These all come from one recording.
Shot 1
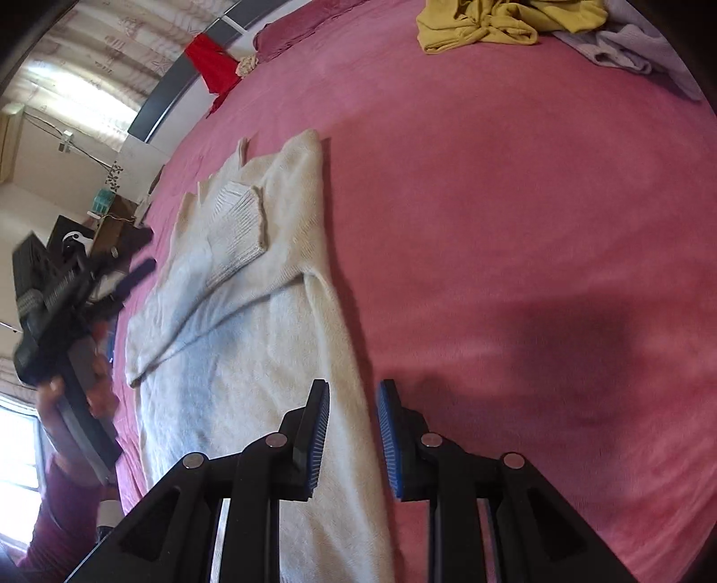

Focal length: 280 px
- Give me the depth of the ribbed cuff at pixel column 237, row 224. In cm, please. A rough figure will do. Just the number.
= 27
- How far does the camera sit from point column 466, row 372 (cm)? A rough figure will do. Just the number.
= 13
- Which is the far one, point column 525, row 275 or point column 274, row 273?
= point column 274, row 273
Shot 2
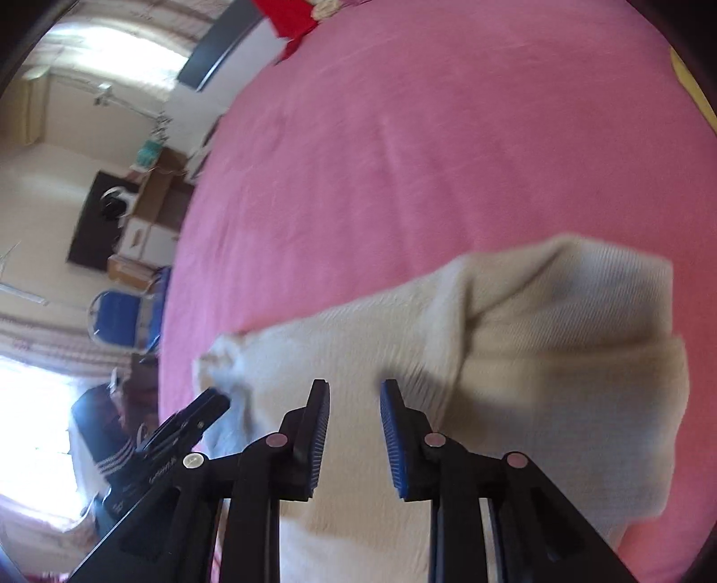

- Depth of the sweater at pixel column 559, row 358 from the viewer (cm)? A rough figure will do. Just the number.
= 8
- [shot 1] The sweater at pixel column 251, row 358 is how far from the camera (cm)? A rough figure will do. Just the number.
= 21
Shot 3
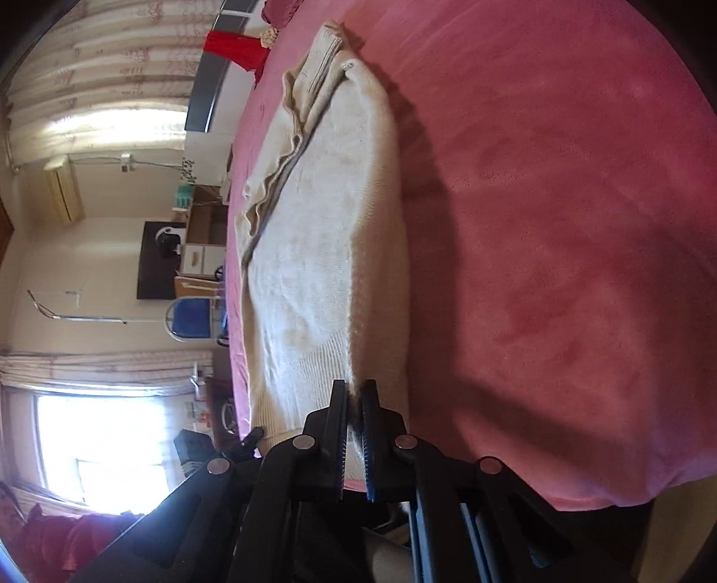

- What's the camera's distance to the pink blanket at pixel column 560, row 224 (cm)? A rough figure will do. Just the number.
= 7
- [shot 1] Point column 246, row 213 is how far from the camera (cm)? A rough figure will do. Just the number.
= 27
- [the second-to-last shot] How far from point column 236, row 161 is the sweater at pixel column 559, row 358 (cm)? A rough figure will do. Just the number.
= 67
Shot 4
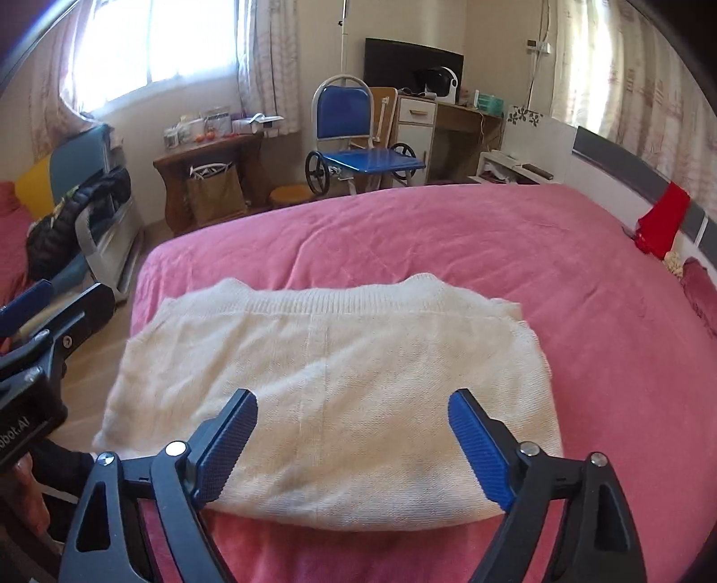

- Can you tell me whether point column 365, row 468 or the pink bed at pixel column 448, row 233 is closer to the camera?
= point column 365, row 468
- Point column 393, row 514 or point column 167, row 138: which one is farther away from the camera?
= point column 167, row 138
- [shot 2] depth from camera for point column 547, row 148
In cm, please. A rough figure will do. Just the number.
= 12
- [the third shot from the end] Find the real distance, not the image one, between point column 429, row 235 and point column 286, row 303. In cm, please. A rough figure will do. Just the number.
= 15
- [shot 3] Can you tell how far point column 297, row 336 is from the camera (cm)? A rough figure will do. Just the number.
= 27
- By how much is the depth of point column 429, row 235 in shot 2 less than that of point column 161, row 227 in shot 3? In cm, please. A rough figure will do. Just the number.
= 170
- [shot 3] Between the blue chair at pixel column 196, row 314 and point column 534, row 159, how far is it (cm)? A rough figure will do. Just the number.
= 185
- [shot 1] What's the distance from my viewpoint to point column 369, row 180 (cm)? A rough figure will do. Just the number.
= 20
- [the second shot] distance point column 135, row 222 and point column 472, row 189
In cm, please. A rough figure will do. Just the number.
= 186
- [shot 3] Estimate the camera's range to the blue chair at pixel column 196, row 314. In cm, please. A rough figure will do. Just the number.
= 158
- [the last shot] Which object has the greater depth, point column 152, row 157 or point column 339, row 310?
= point column 152, row 157
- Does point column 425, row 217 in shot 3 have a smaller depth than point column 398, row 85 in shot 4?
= Yes.
